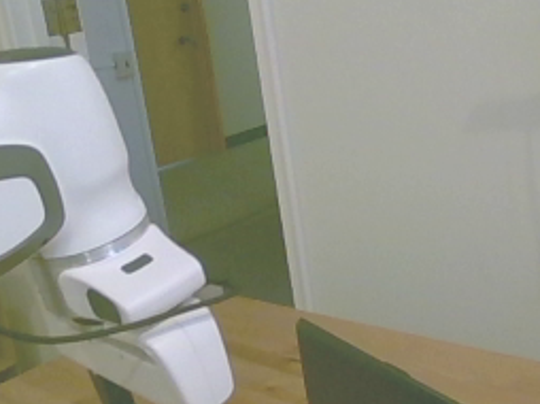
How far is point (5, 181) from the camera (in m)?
0.490
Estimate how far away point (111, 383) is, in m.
0.670
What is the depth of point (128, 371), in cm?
60.5
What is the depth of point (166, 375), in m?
0.563
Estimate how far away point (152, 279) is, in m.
0.550
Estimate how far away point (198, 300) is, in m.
0.567
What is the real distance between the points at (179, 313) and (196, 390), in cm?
5.2
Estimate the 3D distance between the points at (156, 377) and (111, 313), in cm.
6.1
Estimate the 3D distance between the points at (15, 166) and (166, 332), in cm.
14.1
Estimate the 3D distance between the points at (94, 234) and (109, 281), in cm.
3.3
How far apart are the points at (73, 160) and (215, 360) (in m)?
0.162
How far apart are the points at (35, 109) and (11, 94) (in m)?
0.016
